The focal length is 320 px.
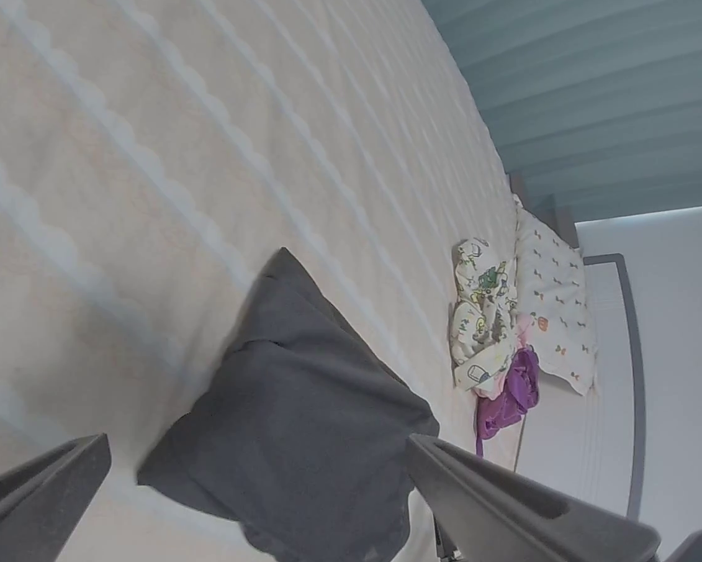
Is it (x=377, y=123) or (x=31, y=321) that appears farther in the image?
(x=377, y=123)

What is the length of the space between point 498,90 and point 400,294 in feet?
4.627

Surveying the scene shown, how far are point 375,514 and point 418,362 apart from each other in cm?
20.0

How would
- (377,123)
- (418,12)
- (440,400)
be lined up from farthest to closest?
(418,12) > (440,400) > (377,123)

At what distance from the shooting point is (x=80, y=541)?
101 mm

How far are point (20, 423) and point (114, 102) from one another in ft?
0.626

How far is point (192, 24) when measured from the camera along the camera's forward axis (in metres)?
0.194

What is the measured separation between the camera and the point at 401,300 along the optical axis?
0.401 m

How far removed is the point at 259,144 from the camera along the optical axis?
0.787 ft

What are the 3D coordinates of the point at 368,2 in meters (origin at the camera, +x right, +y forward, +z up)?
(0.066, 0.497, 0.508)

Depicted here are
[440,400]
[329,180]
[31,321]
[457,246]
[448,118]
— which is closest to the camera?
[31,321]

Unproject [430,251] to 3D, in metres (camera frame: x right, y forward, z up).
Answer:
(0.120, 0.497, 0.044)

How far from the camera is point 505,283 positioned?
2.046 feet

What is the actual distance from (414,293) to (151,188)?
13.58 inches

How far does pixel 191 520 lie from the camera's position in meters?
0.158

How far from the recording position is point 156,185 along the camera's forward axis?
0.546 ft

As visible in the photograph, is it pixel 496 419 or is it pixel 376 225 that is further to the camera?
pixel 496 419

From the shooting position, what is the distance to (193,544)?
0.513ft

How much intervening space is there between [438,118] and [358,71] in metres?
0.317

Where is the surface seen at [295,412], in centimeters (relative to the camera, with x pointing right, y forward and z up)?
(-3.4, 20.2, -8.7)

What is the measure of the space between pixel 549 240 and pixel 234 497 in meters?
1.490

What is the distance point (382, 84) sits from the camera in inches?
17.89
